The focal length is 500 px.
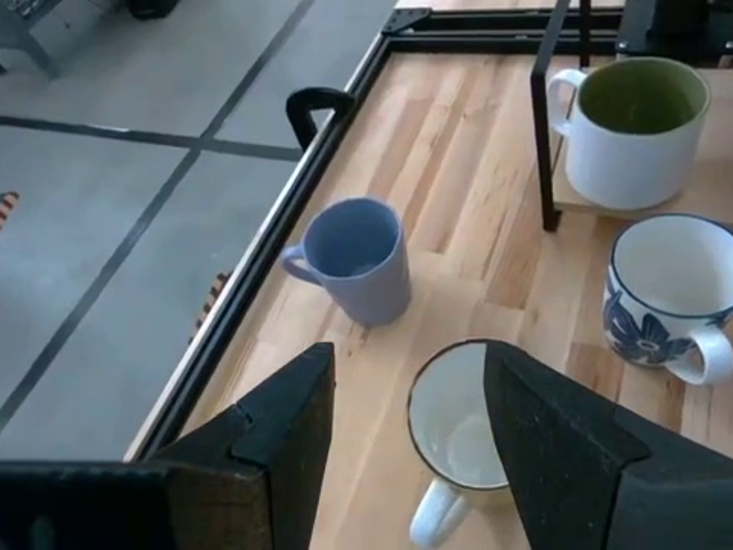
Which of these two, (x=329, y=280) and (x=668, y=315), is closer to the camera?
(x=668, y=315)

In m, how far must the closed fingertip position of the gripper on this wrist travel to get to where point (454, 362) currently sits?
0.222

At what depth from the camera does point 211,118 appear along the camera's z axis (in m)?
2.338

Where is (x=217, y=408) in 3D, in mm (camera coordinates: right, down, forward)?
(-145, 130, 480)

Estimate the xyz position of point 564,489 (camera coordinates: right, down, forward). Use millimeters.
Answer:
(29, 32, 72)

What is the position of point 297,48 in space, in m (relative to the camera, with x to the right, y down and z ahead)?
(-0.351, -1.146, 2.503)

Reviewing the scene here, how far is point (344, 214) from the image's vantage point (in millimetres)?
452

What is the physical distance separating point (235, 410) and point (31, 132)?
3261 mm

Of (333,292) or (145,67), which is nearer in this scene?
(333,292)

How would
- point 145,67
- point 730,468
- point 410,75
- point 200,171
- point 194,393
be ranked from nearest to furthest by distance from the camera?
point 730,468, point 194,393, point 410,75, point 200,171, point 145,67

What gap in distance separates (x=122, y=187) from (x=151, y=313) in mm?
774

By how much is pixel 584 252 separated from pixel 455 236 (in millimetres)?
127

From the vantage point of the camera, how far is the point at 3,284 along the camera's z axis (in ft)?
6.742

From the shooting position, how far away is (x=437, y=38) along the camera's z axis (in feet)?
2.295

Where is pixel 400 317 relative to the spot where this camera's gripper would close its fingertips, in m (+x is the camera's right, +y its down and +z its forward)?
(0.022, 0.021, 0.374)

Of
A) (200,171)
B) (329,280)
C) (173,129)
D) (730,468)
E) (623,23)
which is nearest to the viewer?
(730,468)

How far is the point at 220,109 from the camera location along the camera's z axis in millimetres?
2361

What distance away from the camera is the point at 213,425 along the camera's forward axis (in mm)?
68

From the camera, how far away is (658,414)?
37.7 centimetres

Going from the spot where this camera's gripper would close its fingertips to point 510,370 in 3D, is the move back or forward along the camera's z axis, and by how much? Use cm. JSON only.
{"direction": "back", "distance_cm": 1.9}

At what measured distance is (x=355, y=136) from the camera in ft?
2.142

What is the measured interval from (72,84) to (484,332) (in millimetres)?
3227

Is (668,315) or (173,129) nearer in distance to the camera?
(668,315)

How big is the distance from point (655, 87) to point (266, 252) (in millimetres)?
407

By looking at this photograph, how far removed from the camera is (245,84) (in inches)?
95.69

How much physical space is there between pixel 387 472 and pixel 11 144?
3091mm

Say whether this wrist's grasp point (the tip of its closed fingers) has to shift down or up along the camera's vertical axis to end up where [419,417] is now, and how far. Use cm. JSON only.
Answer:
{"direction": "down", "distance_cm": 7.0}
